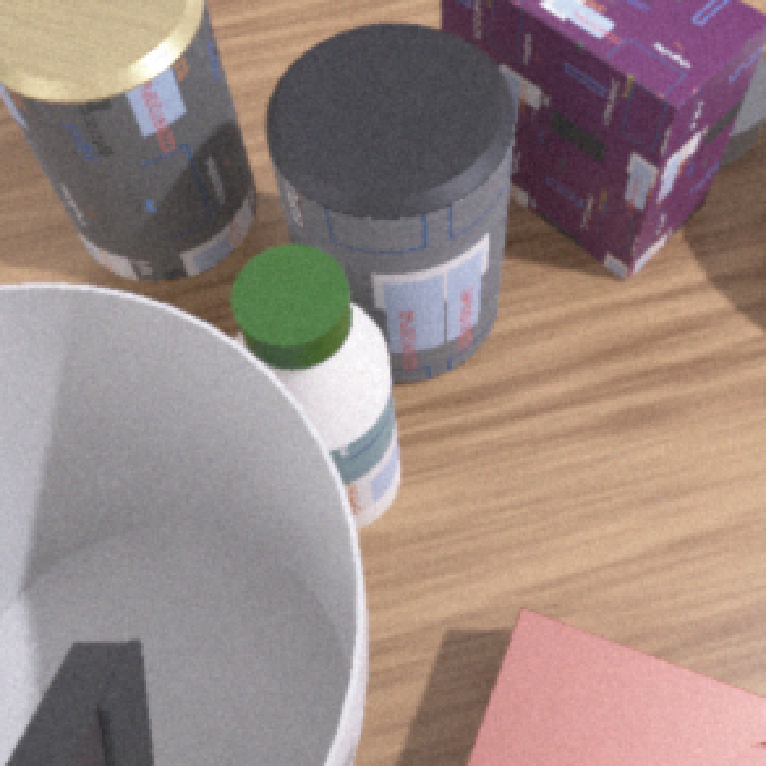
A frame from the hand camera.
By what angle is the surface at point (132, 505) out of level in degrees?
83
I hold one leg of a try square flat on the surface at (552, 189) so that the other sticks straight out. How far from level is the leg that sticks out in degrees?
0
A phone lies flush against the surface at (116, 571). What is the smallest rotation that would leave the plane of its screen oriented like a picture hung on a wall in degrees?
90
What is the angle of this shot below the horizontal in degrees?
63
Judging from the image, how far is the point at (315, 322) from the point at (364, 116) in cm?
8
